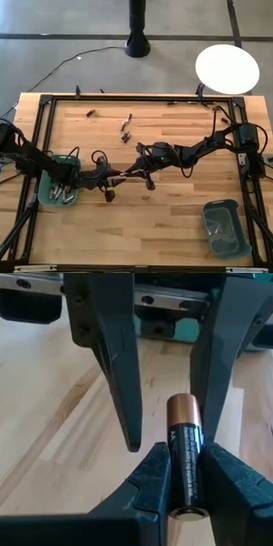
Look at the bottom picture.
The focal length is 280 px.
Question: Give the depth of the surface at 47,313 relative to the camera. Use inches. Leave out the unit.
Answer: 6.6

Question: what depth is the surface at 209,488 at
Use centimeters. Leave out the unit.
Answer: 8.6

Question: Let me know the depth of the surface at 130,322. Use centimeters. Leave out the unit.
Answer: 12.1

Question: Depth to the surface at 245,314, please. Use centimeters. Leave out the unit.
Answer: 12.4

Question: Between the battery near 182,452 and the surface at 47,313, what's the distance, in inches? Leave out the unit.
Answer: 4.7

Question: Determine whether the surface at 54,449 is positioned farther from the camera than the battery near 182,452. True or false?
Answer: true

